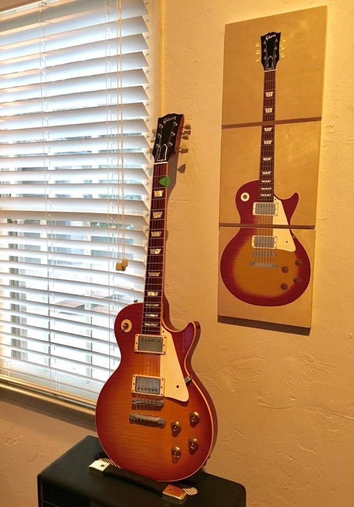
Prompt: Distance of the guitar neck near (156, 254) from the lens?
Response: 1.65 meters

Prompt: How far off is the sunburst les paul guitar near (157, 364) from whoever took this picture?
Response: 1.61 meters

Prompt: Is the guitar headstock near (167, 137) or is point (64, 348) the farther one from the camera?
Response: point (64, 348)

